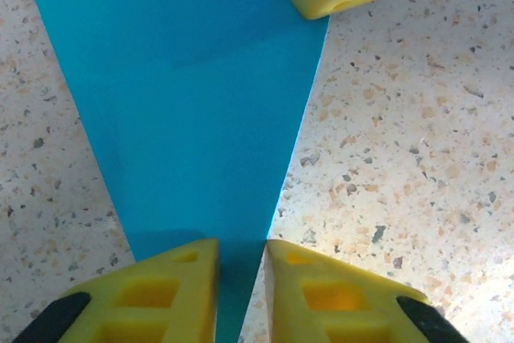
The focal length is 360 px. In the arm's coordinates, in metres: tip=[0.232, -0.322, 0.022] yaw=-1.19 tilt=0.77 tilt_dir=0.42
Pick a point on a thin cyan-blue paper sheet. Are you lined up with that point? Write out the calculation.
Thin cyan-blue paper sheet: at (188, 57)
Going straight down, the gripper lands at: (242, 257)
Error right in the picture ≈ -0.017 m
Error up in the picture ≈ 0.062 m
Picture right, in the arm's axes = (cos(yaw), sin(yaw)) = (cos(-1.19), sin(-1.19)) = (0.372, -0.928)
Picture up, in the arm's axes = (-sin(yaw), cos(yaw)) = (0.928, 0.372)
Move = error right * picture right + error up * picture up = -0.017 * (0.372, -0.928) + 0.062 * (0.928, 0.372) = (0.051, 0.039) m
New position = tip + move = (0.232, -0.322) + (0.051, 0.039) = (0.283, -0.283) m
Length of the move = sqrt(0.051^2 + 0.039^2) = 0.064 m
Lined up (within 0.02 m)? 0.064 >= 0.02, so no
